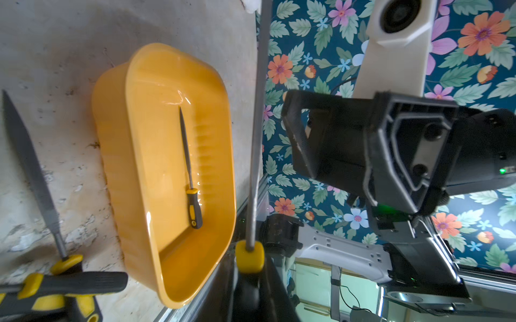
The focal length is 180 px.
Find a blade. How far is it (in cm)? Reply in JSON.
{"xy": [181, 120], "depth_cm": 26.8}
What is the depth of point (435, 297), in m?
0.310
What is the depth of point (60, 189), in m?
0.146
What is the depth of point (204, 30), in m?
0.324
